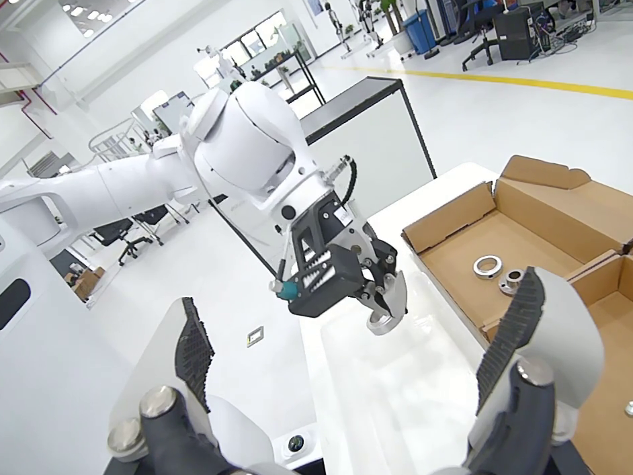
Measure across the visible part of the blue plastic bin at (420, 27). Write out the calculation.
Actual span ≈ 47.8 cm
Edges: (413, 15), (429, 49)
Apparent span = √((429 − 413)² + (49 − 15)²) = 38 px
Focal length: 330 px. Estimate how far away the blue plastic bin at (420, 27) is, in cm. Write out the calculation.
Depth = focal length × actual span ÷ apparent span = 330 × 47.8 ÷ 38 = 415.1 cm
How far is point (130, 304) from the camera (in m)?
3.23
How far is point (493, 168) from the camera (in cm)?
203.0
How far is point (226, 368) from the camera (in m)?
1.79
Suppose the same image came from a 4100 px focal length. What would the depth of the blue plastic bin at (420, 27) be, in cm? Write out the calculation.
Depth = focal length × actual span ÷ apparent span = 4100 × 47.8 ÷ 38 = 5157.4 cm
